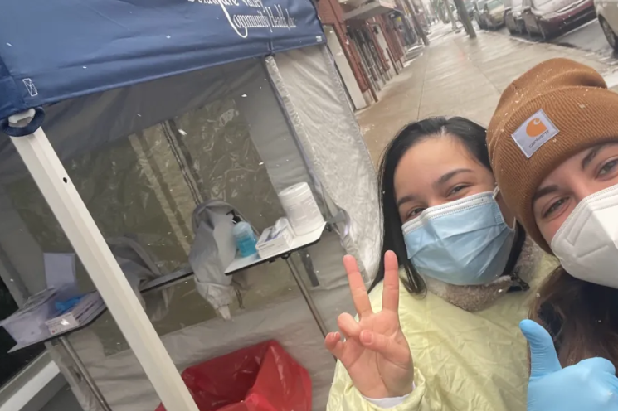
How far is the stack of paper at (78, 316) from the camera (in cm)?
213.5
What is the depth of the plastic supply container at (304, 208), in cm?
252.0
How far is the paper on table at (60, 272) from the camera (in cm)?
233.2
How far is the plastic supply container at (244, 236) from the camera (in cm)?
249.6
